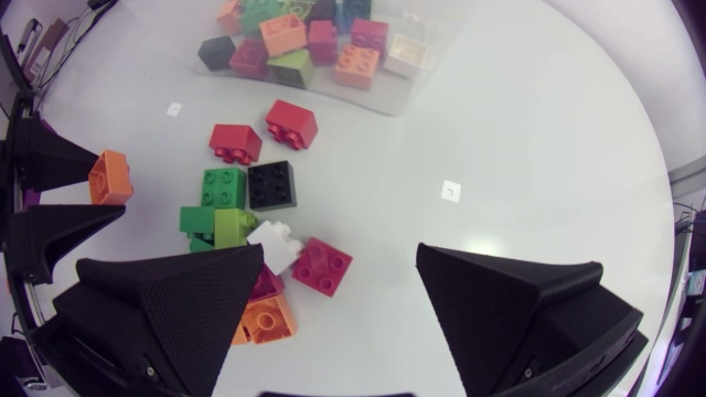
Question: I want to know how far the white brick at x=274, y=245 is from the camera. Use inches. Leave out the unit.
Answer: 6.0

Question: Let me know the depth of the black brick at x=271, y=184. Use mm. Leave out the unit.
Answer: 174

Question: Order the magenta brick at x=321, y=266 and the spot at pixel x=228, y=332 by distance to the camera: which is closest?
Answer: spot at pixel x=228, y=332

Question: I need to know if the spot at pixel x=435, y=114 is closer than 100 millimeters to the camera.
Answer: No

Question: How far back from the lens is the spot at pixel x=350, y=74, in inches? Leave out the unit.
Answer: 6.4

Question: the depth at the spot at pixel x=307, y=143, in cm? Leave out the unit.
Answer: 19.1

